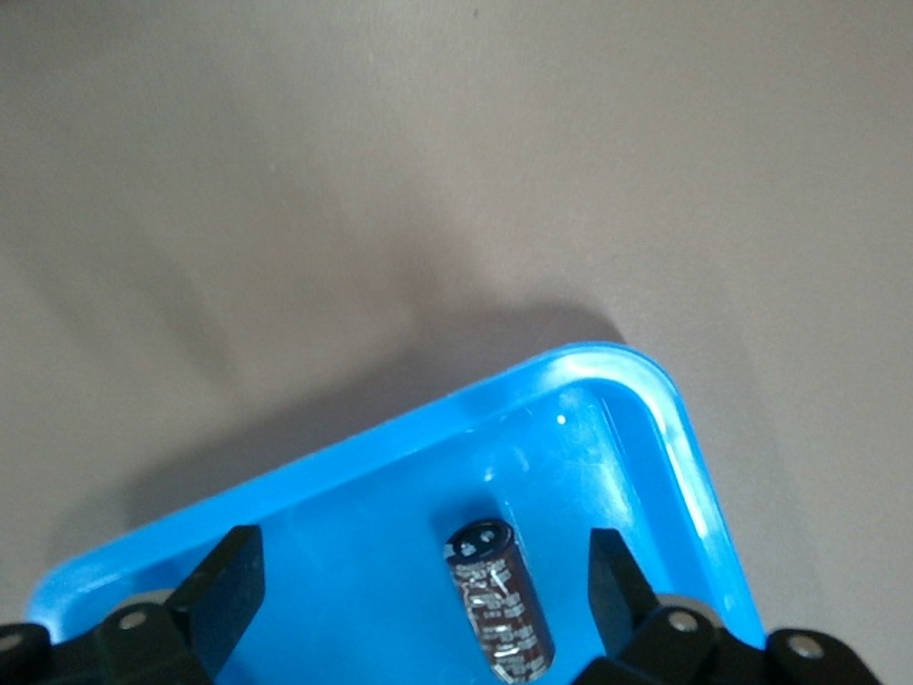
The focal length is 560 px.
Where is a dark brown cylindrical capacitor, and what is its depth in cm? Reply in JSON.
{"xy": [490, 571], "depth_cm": 21.0}
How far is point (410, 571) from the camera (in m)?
0.240
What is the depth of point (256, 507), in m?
0.198
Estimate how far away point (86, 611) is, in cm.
21.2
